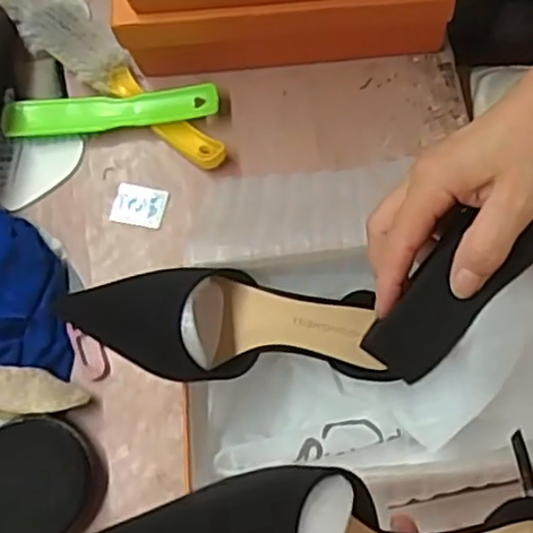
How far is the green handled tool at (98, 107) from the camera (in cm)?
64.7
